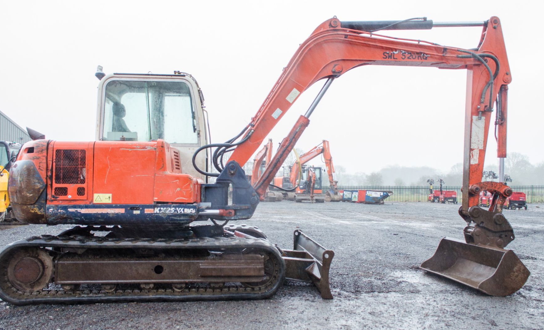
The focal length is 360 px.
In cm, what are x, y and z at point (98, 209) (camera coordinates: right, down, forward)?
(-186, 47, 387)

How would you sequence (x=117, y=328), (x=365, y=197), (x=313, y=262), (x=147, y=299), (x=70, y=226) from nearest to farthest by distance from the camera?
1. (x=117, y=328)
2. (x=147, y=299)
3. (x=313, y=262)
4. (x=70, y=226)
5. (x=365, y=197)

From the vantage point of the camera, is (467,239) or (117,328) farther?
(467,239)

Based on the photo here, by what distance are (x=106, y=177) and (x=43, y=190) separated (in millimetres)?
662

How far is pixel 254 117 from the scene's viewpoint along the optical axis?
500 centimetres

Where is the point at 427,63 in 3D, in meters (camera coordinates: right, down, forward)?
(2.24, -1.47, 5.22)

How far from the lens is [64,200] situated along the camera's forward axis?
12.7 ft

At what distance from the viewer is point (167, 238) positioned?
174 inches

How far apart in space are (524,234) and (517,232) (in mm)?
485

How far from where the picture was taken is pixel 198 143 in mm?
4604

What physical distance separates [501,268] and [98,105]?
17.4 feet

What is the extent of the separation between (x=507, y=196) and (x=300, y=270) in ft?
10.2

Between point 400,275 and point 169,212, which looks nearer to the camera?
point 169,212

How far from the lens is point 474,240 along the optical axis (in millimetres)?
4997

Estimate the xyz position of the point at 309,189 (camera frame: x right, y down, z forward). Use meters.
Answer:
(2.98, 1.96, 28.85)

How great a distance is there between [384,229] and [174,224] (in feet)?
26.7

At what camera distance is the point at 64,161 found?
12.9ft

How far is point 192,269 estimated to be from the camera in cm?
407

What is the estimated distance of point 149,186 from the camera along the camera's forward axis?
3935 mm

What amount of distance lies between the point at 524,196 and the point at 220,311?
23094 mm

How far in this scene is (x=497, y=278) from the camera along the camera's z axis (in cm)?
436

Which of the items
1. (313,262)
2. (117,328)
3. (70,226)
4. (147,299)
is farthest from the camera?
(70,226)

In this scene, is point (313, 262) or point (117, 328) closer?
point (117, 328)
